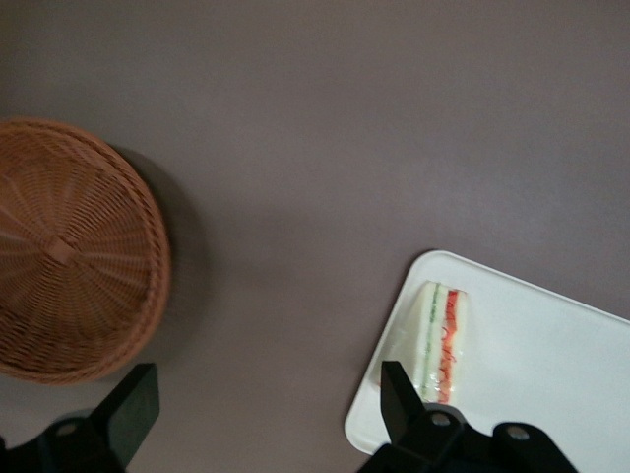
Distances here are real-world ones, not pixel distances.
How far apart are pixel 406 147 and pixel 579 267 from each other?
0.23 metres

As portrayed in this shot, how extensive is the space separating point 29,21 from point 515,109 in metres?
0.55

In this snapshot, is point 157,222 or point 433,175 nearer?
point 157,222

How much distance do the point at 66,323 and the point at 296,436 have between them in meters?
0.32

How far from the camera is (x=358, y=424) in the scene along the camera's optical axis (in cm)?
46.4

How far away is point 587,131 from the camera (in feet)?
1.33

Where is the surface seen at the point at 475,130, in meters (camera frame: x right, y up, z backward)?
(0.172, 0.121, -0.413)

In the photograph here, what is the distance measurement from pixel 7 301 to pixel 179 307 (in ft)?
0.69

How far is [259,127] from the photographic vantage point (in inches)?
16.91

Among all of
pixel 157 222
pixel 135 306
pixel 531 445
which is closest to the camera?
pixel 531 445

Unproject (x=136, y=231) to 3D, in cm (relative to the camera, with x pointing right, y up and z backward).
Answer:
(-21.1, 1.2, -44.1)

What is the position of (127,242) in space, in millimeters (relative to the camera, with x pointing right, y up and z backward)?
(-223, -1, -445)

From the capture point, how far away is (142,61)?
429mm

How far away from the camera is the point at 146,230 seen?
40.0cm

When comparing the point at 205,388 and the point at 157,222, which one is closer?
the point at 157,222

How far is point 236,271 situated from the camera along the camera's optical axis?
45.4cm

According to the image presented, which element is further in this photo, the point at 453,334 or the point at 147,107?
the point at 147,107

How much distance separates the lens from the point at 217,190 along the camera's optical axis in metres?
0.44

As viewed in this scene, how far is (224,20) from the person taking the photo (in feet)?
1.37

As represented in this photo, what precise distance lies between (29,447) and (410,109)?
413 mm

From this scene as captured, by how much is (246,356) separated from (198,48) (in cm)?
36.1

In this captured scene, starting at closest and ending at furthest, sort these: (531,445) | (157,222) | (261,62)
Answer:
(531,445) < (157,222) < (261,62)

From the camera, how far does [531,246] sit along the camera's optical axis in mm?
424
